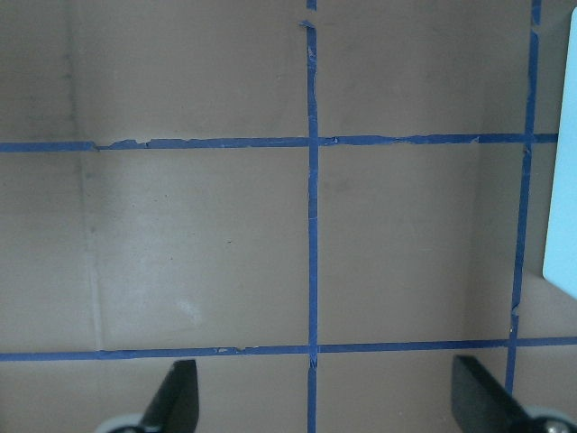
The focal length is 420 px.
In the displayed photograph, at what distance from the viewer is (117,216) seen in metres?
0.460

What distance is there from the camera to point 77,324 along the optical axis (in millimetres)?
479

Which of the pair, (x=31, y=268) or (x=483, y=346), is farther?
(x=483, y=346)

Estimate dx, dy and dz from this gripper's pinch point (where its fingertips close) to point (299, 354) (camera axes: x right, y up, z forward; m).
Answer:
(-0.004, -0.106, 0.333)

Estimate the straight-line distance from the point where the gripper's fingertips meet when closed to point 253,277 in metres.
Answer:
0.321

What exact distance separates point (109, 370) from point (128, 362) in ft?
0.082

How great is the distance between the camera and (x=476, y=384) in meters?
0.125

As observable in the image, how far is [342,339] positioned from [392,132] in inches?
9.65

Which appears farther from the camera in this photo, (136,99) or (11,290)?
(11,290)

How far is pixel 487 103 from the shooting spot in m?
0.451

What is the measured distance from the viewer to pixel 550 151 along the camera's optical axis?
0.462 metres

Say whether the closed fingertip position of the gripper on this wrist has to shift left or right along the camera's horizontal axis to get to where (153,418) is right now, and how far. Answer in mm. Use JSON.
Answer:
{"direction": "left", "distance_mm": 48}

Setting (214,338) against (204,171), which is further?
(214,338)

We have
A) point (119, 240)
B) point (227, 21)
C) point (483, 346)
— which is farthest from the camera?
point (483, 346)

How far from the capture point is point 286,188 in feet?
1.510

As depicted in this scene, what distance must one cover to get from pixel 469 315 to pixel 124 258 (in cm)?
40.3

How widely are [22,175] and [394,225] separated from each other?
1.348 ft

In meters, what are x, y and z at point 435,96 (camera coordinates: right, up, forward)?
(0.153, 0.126, 0.449)

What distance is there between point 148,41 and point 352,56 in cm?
21.3

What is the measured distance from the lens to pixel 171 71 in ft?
1.433

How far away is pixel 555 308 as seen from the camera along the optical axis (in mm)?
493

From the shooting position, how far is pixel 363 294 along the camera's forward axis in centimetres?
48.3

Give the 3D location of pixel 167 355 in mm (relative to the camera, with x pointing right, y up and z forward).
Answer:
(-149, -167, 488)

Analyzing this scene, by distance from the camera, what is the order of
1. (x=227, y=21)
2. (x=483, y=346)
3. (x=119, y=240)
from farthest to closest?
(x=483, y=346), (x=119, y=240), (x=227, y=21)

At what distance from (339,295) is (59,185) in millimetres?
334

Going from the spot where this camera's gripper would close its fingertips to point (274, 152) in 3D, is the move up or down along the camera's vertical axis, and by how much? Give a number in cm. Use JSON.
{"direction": "up", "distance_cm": 12.6}

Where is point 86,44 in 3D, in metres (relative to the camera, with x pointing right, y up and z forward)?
(-0.215, 0.175, 0.430)
